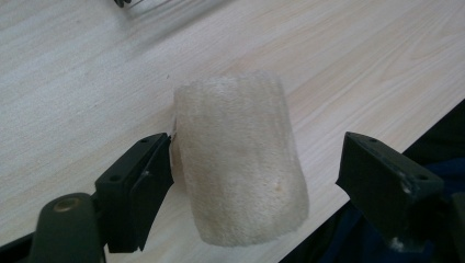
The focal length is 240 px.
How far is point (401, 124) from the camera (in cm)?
21.7
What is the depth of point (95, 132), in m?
0.139
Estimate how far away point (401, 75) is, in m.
0.211
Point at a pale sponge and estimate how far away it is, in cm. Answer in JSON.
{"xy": [246, 184], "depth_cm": 10.5}
